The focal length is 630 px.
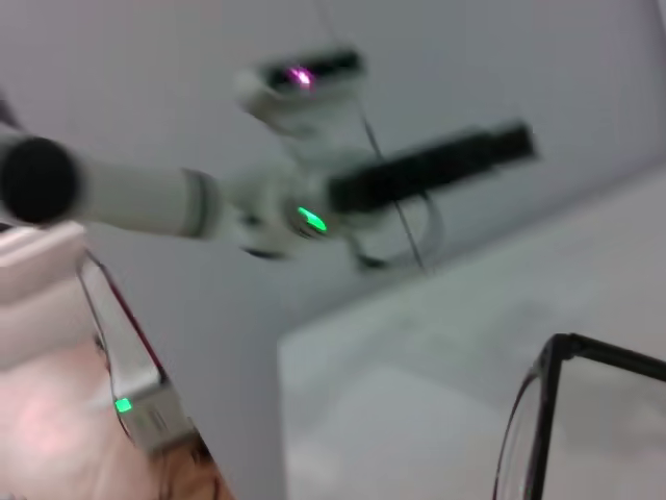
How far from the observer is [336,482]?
52.6 centimetres

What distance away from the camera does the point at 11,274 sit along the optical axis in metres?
3.676

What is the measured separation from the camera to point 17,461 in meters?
2.049

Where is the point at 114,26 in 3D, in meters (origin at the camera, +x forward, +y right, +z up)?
(0.717, -0.254, 0.254)

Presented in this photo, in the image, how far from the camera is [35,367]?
8.852 ft

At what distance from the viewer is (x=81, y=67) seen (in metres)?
0.725

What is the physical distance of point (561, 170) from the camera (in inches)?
33.67

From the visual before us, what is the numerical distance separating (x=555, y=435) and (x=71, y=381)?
232.9 cm

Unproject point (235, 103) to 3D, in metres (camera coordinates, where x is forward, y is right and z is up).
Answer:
(0.763, -0.126, 0.180)

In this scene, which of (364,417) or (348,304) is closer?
(364,417)

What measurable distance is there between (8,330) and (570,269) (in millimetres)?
3024

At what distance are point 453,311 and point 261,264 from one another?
26.3 centimetres

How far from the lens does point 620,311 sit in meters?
0.611

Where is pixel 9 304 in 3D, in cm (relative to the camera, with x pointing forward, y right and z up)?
(335.7, -174.1, -27.5)

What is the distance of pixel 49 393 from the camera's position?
7.977ft

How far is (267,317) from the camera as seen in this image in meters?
0.861

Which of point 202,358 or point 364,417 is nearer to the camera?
point 364,417

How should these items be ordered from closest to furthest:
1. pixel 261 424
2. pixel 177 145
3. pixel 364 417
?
pixel 364 417
pixel 177 145
pixel 261 424

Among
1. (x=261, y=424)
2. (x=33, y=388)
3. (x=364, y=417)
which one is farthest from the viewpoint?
(x=33, y=388)

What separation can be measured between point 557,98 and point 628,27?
0.399 ft

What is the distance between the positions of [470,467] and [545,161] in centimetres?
49.3

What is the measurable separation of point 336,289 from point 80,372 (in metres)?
1.958
